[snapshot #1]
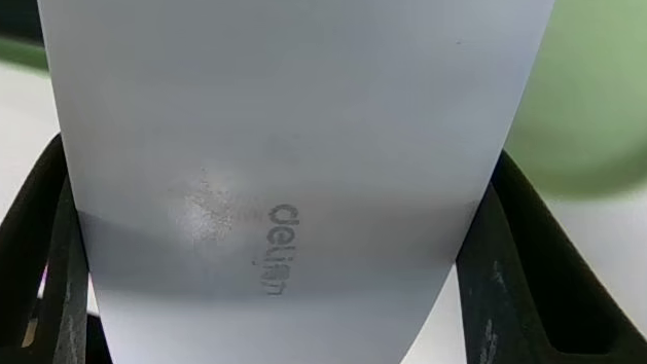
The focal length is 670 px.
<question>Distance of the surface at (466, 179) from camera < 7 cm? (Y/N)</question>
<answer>N</answer>
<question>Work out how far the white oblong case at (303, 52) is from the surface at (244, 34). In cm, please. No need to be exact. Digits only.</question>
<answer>1</answer>
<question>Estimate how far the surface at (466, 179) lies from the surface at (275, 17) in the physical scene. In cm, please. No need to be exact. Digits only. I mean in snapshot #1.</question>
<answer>5</answer>
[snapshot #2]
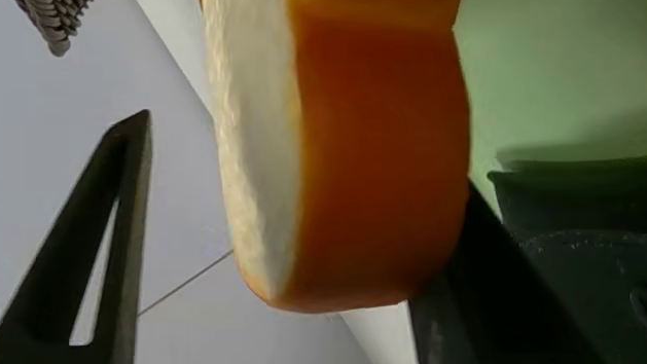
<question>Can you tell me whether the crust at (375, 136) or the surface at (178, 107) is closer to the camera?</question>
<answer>crust at (375, 136)</answer>
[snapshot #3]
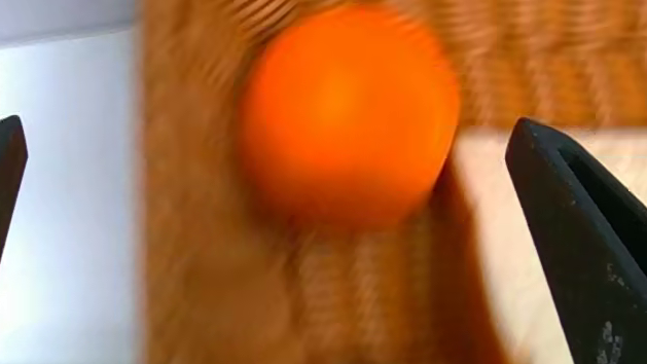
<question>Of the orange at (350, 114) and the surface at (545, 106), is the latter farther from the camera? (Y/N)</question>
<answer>Y</answer>
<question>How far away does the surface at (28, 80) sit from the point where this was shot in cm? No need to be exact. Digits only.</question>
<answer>32</answer>
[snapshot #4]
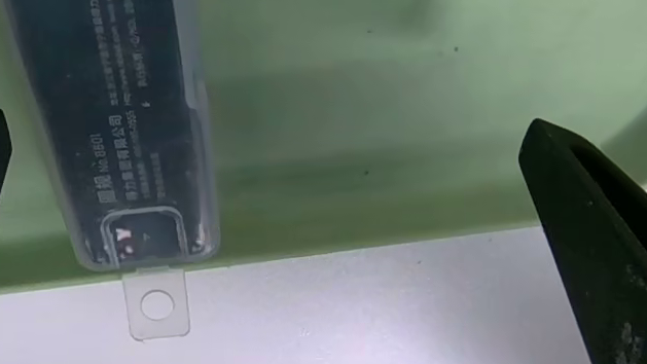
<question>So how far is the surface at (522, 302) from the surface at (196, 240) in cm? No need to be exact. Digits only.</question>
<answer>12</answer>
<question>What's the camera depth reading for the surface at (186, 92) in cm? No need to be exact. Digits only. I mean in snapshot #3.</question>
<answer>22</answer>
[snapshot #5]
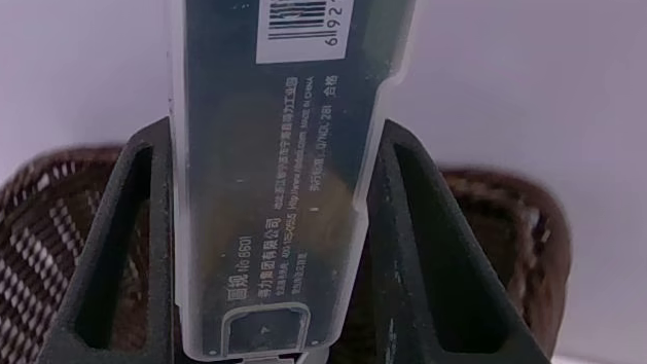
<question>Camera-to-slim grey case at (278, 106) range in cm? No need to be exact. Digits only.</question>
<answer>11</answer>
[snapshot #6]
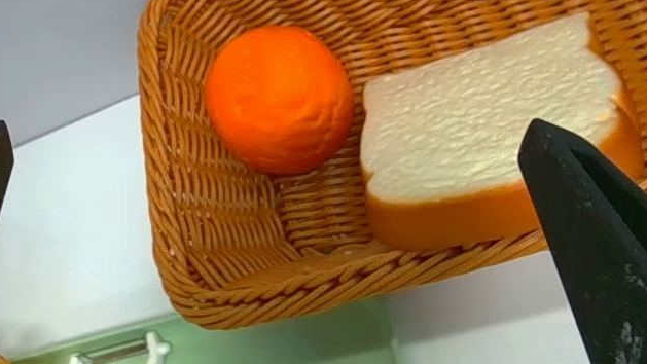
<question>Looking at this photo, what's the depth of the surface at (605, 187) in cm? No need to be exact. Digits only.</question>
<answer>11</answer>
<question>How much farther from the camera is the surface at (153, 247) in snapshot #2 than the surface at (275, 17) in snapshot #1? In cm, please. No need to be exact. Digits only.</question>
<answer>56</answer>
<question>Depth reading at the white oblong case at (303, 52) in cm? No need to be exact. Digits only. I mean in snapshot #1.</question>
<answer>10</answer>
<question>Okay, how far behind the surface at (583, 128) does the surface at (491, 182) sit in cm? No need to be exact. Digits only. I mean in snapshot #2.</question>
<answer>6</answer>
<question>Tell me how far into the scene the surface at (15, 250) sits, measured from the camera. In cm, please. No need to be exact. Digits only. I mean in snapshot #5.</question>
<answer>38</answer>
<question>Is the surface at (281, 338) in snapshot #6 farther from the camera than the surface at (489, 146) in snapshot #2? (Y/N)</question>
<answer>Y</answer>
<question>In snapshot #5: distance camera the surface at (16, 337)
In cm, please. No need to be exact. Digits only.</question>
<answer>37</answer>
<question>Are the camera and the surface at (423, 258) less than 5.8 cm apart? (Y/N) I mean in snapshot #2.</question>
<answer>N</answer>
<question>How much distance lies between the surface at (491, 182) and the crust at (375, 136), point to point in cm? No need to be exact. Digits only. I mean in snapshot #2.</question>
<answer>17</answer>
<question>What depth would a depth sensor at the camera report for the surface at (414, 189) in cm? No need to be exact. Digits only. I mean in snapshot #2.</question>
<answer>9</answer>
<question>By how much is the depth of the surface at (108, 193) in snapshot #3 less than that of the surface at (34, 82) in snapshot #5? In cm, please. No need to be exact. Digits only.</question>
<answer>7</answer>
